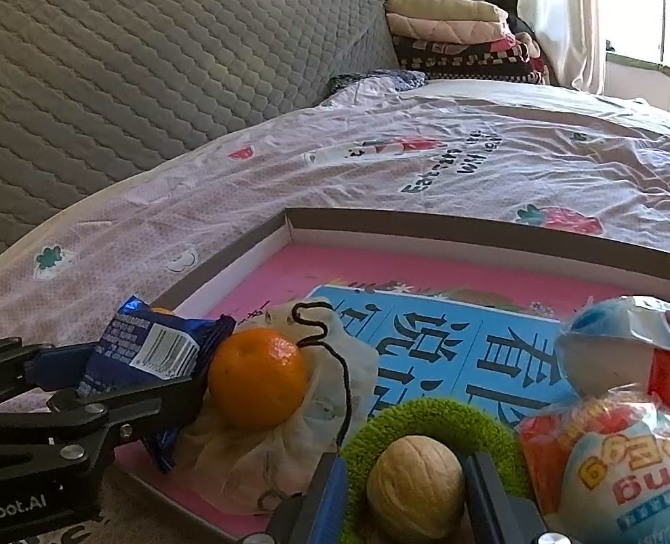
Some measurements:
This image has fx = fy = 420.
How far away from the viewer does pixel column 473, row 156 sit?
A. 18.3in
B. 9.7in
A
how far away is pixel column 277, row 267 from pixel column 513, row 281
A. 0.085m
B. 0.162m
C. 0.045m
B
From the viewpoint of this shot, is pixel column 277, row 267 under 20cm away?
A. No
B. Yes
A
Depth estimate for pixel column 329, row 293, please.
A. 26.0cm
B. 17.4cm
A
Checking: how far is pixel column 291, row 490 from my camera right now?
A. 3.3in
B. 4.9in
B
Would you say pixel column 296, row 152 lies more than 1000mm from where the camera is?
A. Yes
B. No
B
